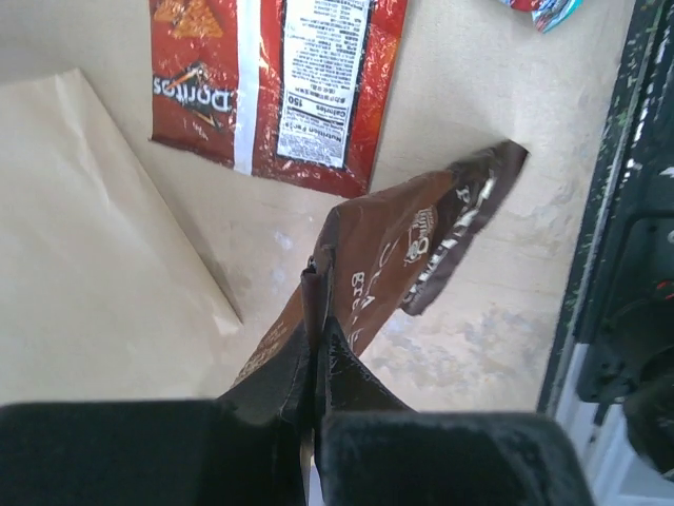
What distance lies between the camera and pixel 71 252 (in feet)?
0.839

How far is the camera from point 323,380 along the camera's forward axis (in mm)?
87

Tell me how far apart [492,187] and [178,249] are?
0.258 meters

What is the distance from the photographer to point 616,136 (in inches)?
11.56

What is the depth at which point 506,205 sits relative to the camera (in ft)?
1.076

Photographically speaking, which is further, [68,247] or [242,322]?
[242,322]

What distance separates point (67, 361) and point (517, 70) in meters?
0.339

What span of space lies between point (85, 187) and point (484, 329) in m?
0.352

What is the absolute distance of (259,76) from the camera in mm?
290

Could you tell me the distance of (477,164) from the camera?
285 millimetres

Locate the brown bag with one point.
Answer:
(416, 248)

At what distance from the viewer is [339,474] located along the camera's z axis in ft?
0.100

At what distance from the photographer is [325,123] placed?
11.90 inches

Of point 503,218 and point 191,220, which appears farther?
point 191,220

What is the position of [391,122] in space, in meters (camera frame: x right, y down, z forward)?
(0.037, -0.100, 0.306)

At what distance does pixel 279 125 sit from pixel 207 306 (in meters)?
0.169

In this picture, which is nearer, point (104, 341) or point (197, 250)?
point (104, 341)

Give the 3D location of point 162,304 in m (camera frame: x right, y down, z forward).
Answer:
(-0.138, 0.036, 0.313)
